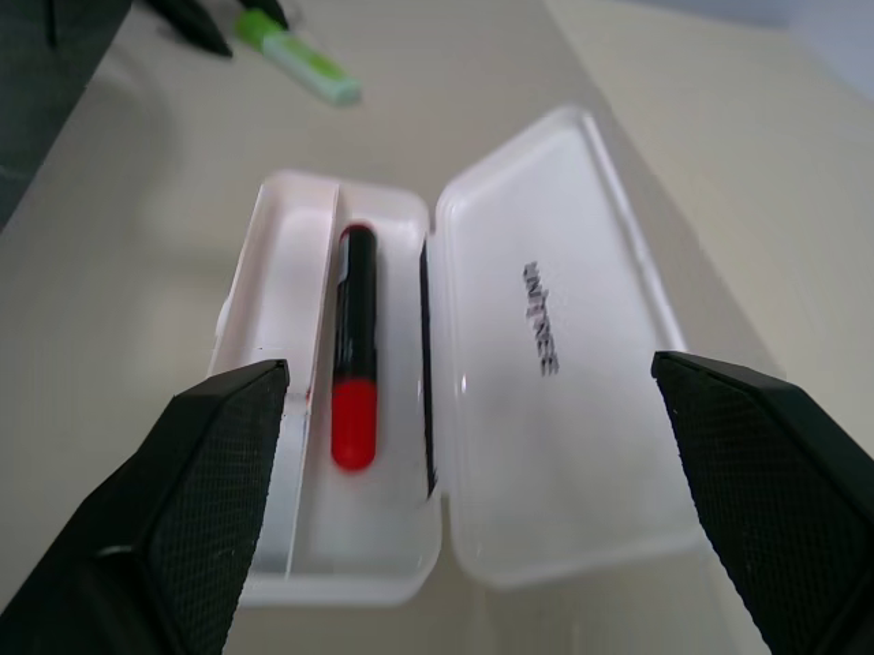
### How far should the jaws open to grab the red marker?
16 mm

